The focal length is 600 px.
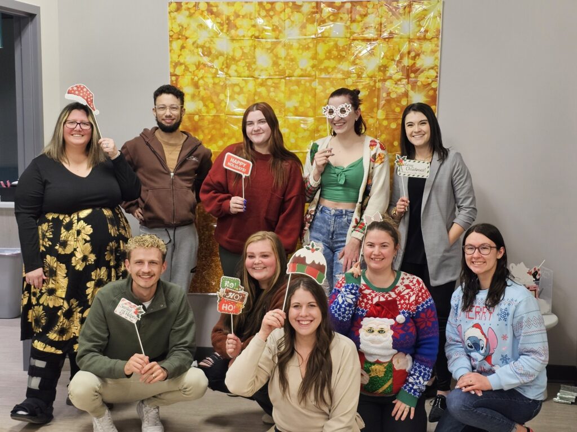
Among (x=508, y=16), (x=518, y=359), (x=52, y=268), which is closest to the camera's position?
(x=518, y=359)

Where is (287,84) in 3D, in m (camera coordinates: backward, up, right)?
(-3.43, 0.76, -0.01)

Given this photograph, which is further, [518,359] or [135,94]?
[135,94]

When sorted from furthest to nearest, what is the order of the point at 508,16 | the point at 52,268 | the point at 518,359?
the point at 508,16
the point at 52,268
the point at 518,359

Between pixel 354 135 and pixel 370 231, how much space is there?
2.76 ft

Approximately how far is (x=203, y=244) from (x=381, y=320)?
154cm

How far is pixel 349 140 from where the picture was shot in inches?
118

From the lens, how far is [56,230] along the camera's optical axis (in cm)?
273

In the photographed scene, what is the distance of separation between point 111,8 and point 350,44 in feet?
4.66

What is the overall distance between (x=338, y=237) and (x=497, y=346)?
37.1 inches

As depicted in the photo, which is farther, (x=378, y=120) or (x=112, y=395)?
(x=378, y=120)

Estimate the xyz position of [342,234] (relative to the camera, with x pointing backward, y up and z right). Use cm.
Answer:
(-293, -9, 27)

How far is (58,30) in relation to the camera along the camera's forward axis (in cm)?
361

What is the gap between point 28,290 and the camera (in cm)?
276

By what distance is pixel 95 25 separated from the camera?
11.7 feet

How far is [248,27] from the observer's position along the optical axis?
3424 millimetres

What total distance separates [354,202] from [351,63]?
2.95ft

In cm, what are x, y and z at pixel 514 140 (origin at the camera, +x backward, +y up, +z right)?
(-331, 42, 125)

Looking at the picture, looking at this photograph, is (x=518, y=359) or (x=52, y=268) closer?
(x=518, y=359)

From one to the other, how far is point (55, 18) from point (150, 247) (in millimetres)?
1869

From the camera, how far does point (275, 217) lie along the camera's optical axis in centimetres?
305

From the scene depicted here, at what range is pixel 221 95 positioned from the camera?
3.49 meters

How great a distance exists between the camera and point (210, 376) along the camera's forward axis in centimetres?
269
